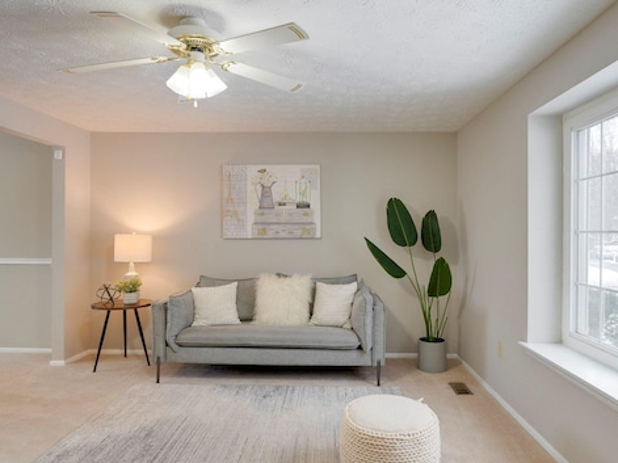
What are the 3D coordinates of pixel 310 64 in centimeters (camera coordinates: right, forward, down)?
(1, 273, -105)

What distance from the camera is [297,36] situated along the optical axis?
6.04 ft

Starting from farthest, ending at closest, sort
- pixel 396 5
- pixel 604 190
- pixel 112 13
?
pixel 604 190 → pixel 396 5 → pixel 112 13

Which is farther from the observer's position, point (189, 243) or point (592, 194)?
point (189, 243)

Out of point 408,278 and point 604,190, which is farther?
point 408,278

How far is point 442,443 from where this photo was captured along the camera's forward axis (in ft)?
8.44

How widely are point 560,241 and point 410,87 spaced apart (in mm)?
1465

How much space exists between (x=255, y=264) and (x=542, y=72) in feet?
9.95

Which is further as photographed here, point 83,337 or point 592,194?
point 83,337

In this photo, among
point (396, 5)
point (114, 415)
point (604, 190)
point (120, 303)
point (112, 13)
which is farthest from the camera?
point (120, 303)

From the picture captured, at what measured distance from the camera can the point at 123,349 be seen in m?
4.48

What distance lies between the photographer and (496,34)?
2.28 meters

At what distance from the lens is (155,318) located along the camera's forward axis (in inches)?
143

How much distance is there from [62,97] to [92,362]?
247 cm

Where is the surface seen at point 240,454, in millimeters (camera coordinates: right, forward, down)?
(-388, 2435, 1269)

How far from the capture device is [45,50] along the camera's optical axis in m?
2.55

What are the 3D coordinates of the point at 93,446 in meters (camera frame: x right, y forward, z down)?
(-1.25, 2.50, 1.25)

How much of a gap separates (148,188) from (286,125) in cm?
162

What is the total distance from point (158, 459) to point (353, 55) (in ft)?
8.42

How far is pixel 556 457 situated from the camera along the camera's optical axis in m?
2.37

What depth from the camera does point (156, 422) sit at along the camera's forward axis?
283cm

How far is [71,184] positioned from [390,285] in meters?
3.34

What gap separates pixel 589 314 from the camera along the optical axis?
8.32ft
